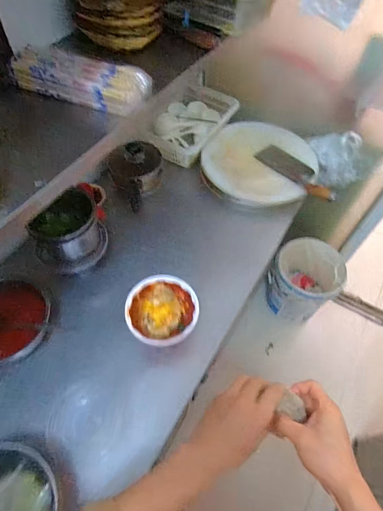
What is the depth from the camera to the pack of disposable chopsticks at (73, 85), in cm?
60.5
